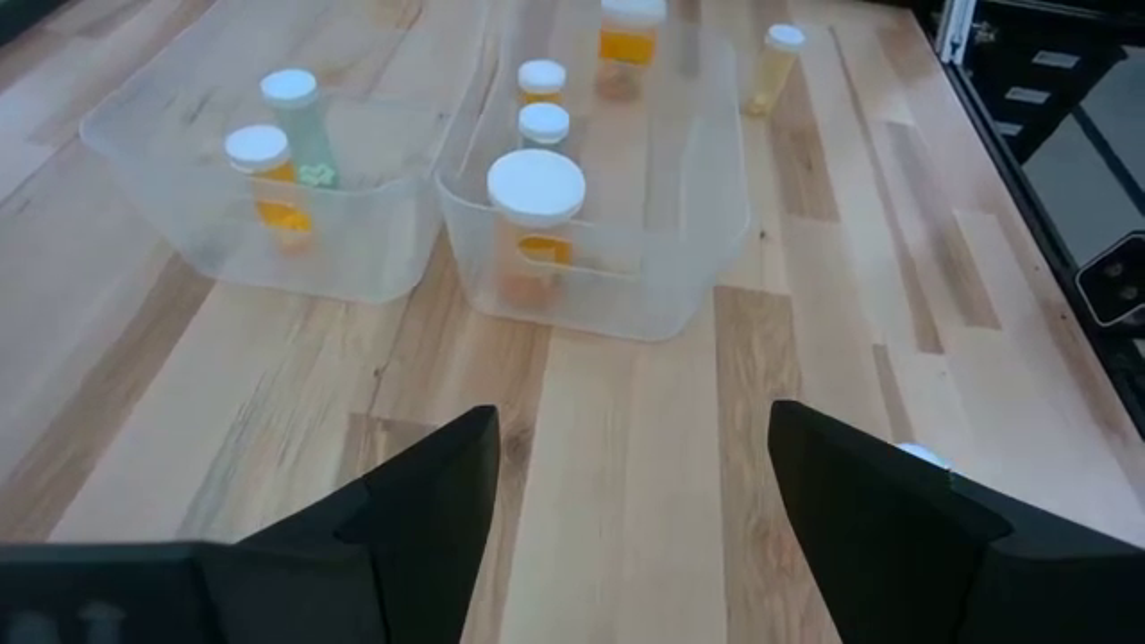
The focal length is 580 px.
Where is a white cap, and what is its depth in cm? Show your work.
Position in the image: (534, 179)
Edges: (489, 188), (585, 188)
Apparent size = 585 − 489 = 96 px
True size ≈ 4.4 cm
Depth = focal length × true size ÷ apparent size = 580 × 4.4 ÷ 96 = 26.6 cm
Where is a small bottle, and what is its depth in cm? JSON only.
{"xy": [292, 95], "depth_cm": 29.3}
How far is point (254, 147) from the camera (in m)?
0.27
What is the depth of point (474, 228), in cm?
25.2
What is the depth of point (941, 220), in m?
0.40
